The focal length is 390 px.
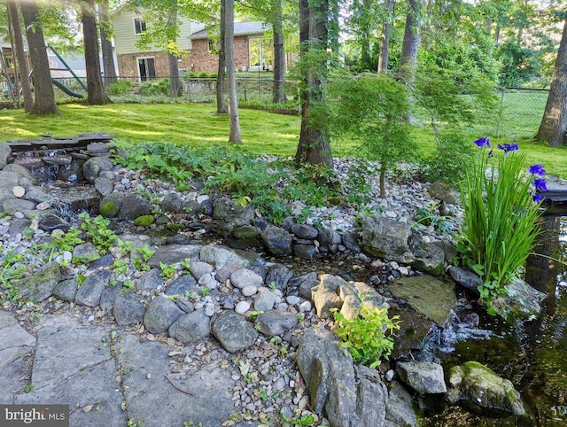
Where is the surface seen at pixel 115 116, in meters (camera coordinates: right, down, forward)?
(-4.05, -2.34, 9.45)

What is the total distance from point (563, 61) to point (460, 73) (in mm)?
4930

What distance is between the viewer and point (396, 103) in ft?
13.4

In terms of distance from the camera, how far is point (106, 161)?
5129 mm

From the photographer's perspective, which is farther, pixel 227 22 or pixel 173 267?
pixel 227 22

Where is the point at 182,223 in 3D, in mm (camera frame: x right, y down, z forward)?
(-1119, 112, 4324)

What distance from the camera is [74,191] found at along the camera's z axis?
15.5ft

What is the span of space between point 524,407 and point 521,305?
111 centimetres

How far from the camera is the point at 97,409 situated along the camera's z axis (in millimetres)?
1913

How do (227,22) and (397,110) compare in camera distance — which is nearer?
(397,110)

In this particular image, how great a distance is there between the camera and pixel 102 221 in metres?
3.81

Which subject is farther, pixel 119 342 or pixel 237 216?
pixel 237 216

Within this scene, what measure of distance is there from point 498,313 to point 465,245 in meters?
0.71

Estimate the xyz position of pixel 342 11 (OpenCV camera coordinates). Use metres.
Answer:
(0.69, -2.39, 4.62)

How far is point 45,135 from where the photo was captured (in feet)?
20.6

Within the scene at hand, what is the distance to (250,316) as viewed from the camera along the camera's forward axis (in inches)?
101

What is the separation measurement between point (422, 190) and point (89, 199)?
415cm

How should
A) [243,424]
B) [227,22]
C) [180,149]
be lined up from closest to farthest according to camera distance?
[243,424]
[180,149]
[227,22]

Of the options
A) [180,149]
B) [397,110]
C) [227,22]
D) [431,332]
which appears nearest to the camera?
[431,332]

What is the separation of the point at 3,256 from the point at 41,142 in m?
2.94

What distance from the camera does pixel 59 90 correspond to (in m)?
14.1

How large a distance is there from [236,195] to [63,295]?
2.07m

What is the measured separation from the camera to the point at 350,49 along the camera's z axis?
326 inches
